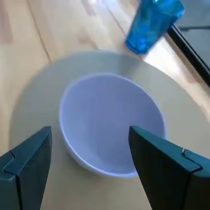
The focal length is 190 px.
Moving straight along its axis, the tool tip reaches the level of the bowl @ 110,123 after 19 cm.
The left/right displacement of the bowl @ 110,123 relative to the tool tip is 4 cm to the right.
